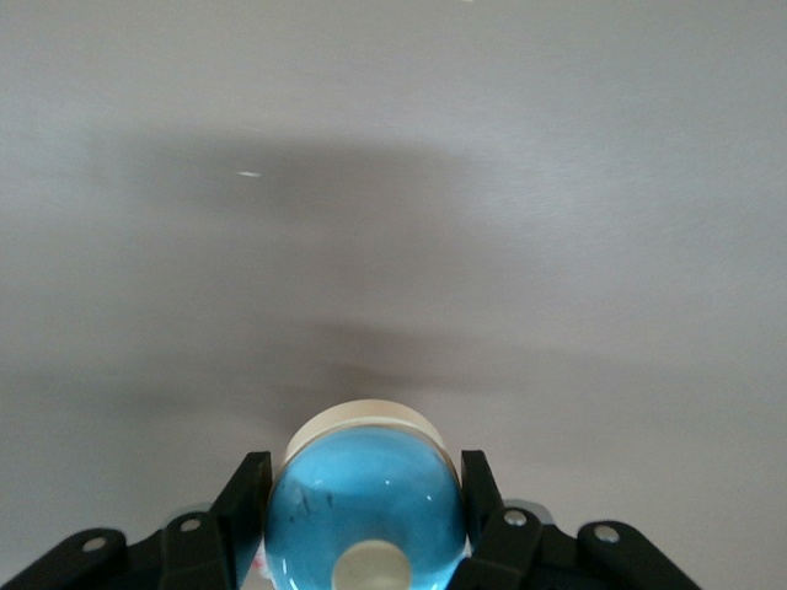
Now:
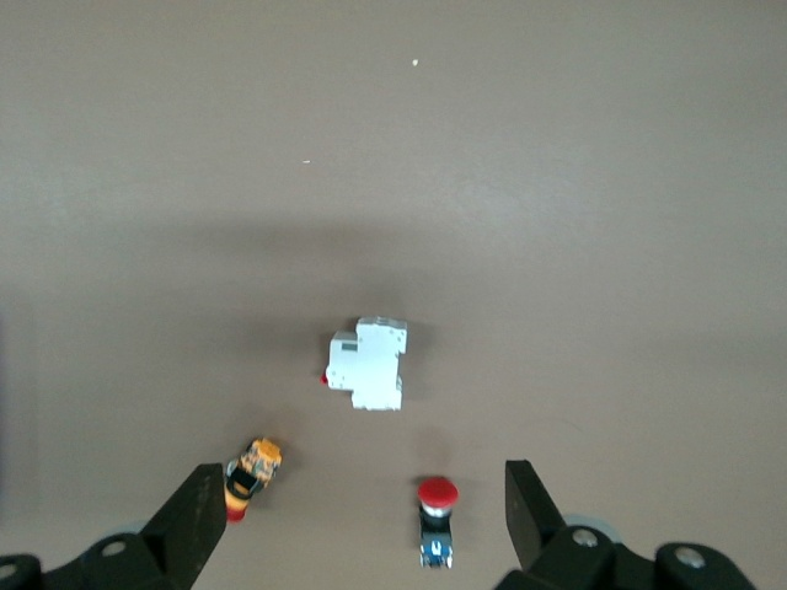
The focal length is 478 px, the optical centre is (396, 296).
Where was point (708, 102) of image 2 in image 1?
out of view
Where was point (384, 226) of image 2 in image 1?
[375, 302]
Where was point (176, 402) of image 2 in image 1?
[20, 545]
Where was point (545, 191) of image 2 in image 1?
[676, 264]
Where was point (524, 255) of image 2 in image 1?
[621, 372]
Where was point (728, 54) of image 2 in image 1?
out of view
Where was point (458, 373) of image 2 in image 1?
hidden
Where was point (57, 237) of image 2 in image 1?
out of view
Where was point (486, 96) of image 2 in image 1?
[591, 76]
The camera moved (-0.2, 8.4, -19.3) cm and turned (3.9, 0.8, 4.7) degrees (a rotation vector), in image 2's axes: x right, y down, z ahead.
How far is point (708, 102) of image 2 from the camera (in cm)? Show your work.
In image 1: out of view, so can't triangulate
Estimated depth: about 40.8 cm
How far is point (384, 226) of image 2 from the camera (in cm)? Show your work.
In image 1: (375, 302)
Lens distortion: small
With the camera's turn undone = (375, 302) rotated by (-3.9, -0.8, -4.7) degrees = (370, 337)
Shift in y = 337 - 226 = 111 px
Pixels from centre = 337 - 296 = 41 px
Depth = (focal length * move down - pixels from centre * move ahead) / shift = (478 * 8.4 - 41 * (-19.3)) / 111 = (4015.2 - (-791.3)) / 111 = 4806.5 / 111 = 43.3 cm
